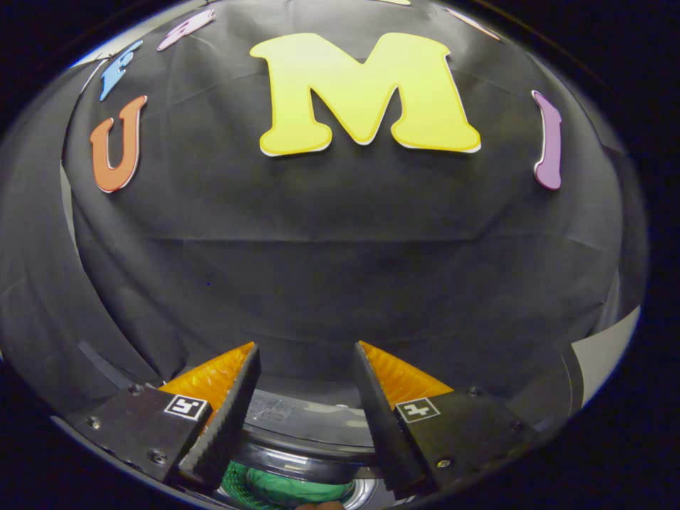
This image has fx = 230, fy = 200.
What's the range from the camera to the surface at (463,174)?
About 33.2 cm
Give me the direct distance from the surface at (438,237) to the surface at (463,174).
About 14.1 cm
The surface at (229,250) is how far from the camera?
About 43.6 cm
Work out how far the surface at (289,339) is from the camera's viewpoint.
About 54.5 cm
